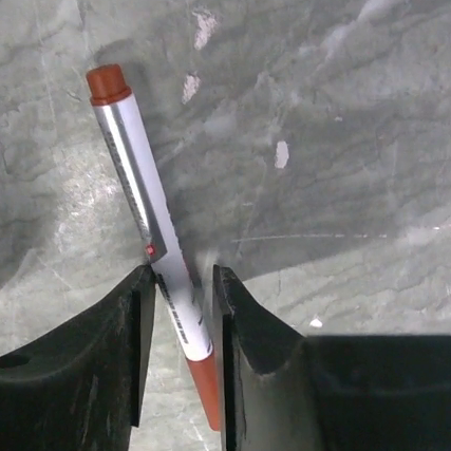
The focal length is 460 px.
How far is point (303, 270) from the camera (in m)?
0.151
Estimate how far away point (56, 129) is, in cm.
12.6
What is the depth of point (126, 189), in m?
0.132
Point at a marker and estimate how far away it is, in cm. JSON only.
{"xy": [112, 99], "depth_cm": 11.6}
